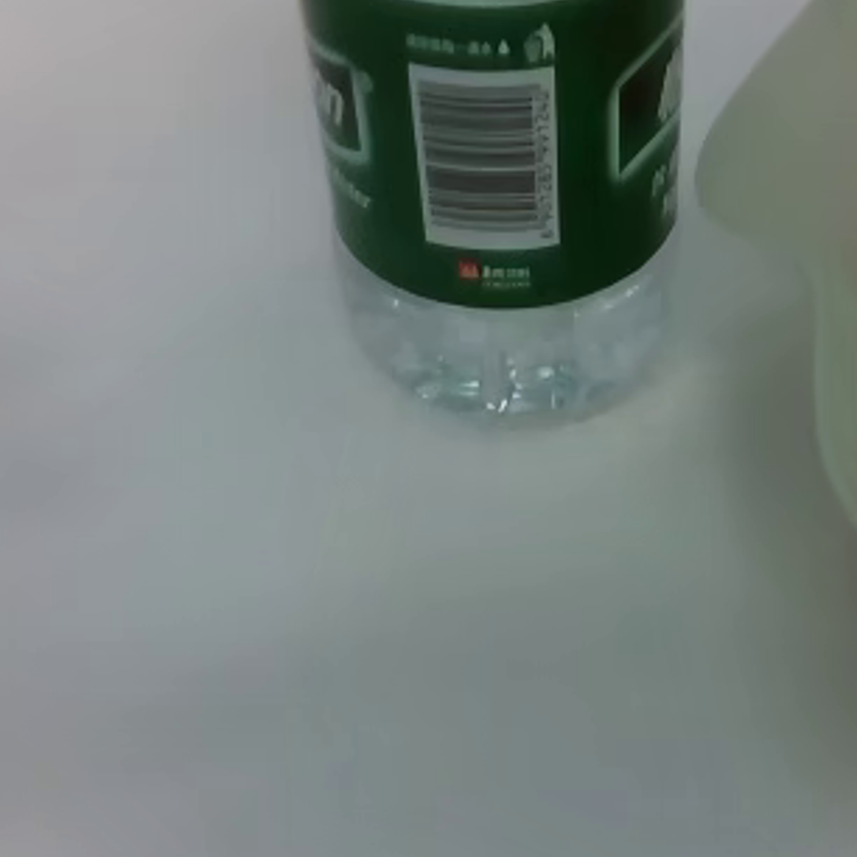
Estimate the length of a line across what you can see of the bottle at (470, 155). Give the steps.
Physical size ≈ 5.5 cm
Endpoints: (326, 155), (676, 155)
Size in pixels = 676 - 326 = 350 px
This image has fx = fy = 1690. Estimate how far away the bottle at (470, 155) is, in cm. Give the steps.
Depth = focal length × physical size / size in pixels = 1690 × 5.5 / 350 = 26.6 cm
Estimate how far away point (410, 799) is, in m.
0.247
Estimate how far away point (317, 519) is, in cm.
28.3
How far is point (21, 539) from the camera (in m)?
0.280
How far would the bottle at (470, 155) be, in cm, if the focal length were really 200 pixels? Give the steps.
Depth = focal length × physical size / size in pixels = 200 × 5.5 / 350 = 3.1 cm
